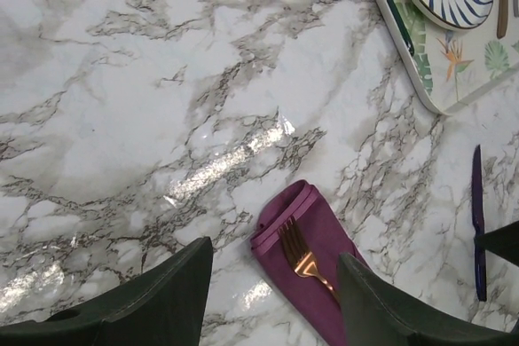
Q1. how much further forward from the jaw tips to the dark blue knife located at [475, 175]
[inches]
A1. 10.6 inches from the fingertips.

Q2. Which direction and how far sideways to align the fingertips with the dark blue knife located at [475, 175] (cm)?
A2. From here, 27.0 centimeters right.

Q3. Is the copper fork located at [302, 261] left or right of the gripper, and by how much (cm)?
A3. Should be 2.2 centimeters right.

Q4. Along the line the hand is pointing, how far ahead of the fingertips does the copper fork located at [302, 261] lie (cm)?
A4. The copper fork located at [302, 261]: 9.3 centimeters.

